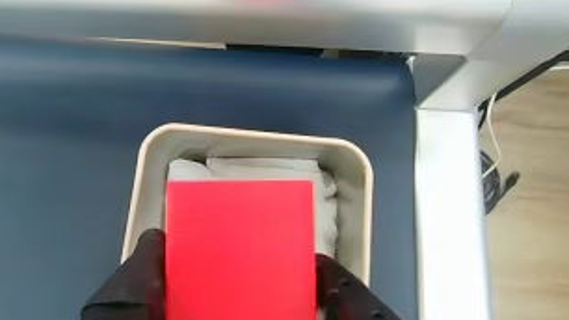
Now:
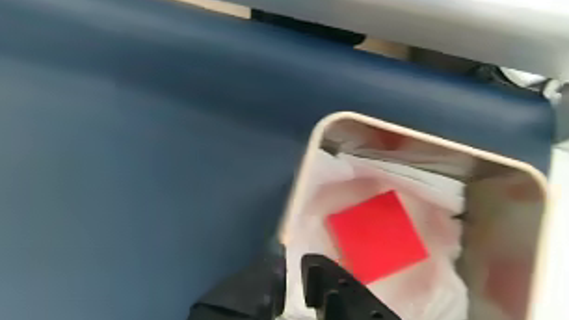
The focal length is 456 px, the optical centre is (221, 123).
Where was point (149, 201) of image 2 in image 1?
[43, 243]
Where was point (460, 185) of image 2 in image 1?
[315, 164]
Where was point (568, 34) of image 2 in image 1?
[358, 9]
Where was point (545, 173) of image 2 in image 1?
[414, 134]
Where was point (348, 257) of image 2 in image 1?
[230, 258]
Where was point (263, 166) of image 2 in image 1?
hidden
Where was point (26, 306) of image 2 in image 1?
out of view
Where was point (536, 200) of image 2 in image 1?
[363, 169]
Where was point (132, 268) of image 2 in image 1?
[36, 314]
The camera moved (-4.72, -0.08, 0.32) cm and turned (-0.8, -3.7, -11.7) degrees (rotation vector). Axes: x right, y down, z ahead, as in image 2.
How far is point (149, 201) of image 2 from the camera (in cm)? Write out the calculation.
Match in image 1: (43, 243)
Lens distortion: small
Corrected for the turn = (43, 243) rotated by (0.8, 3.7, 11.7) degrees = (57, 199)
Shift in x = 57 - 149 = -92 px
Pixels from centre = 57 - 221 = -164 px
Depth = (focal length * move right - pixels from centre * move ahead) / shift = (456 * (-4.72) - (-164) * 0.32) / (-92) = (-2152.32 - (-52.48)) / (-92) = -2099.84 / (-92) = 22.8 cm
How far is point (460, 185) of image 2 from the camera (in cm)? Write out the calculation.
Match in image 1: (315, 164)
Lens distortion: small
Corrected for the turn = (315, 164) rotated by (0.8, 3.7, 11.7) degrees = (336, 180)
Shift in x = 336 - 460 = -124 px
Pixels from centre = 336 - 221 = 115 px
Depth = (focal length * move right - pixels from centre * move ahead) / shift = (456 * (-4.72) - 115 * 0.32) / (-124) = (-2152.32 - 36.8) / (-124) = -2189.12 / (-124) = 17.7 cm
